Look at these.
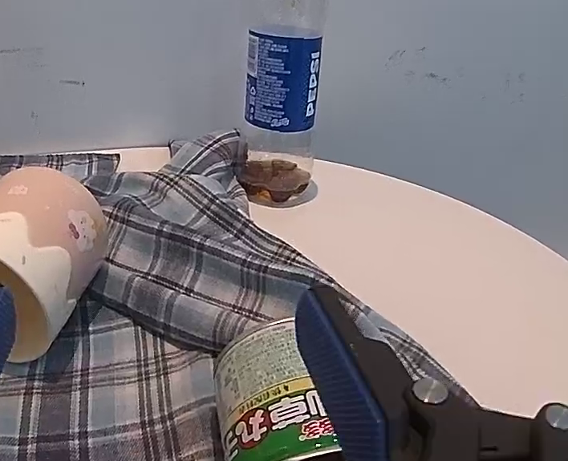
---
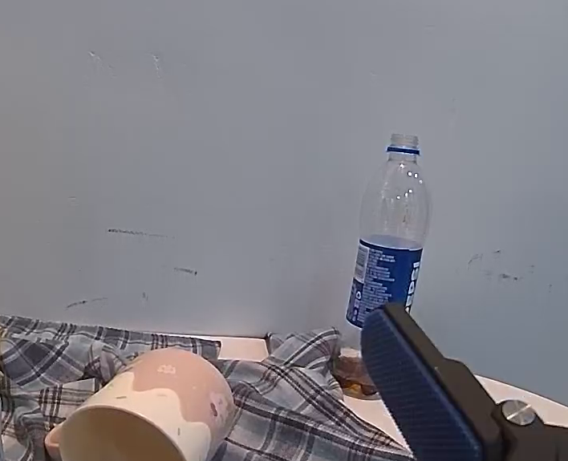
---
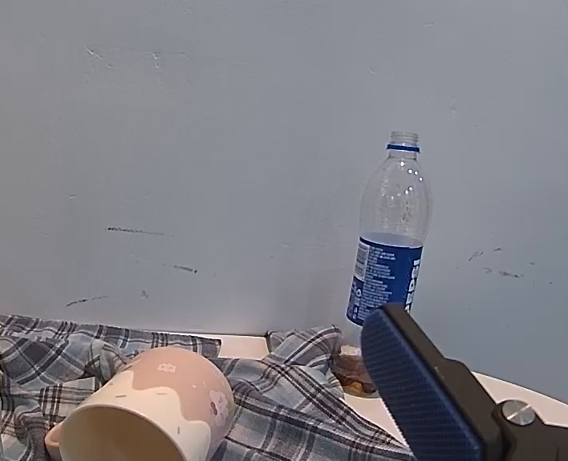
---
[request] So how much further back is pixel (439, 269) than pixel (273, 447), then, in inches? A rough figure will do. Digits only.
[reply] 11
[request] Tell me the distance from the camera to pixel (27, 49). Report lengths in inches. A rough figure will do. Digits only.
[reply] 16
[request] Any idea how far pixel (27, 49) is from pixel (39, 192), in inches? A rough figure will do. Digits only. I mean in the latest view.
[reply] 6
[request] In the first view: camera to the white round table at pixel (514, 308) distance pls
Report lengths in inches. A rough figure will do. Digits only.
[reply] 14
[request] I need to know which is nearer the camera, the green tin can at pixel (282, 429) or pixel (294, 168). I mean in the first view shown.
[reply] green tin can at pixel (282, 429)
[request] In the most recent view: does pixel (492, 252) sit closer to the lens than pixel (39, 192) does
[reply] nope
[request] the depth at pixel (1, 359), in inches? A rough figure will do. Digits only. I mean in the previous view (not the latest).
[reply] 13
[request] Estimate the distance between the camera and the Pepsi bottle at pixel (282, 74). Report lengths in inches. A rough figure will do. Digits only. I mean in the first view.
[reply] 15
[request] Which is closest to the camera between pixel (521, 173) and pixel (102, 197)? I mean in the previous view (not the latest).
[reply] pixel (102, 197)
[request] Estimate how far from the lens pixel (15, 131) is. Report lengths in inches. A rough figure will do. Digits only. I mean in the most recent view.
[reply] 17
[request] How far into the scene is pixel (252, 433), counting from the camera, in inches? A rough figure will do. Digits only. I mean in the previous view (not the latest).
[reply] 13
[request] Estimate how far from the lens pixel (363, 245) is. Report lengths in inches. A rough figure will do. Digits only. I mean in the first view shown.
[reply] 15
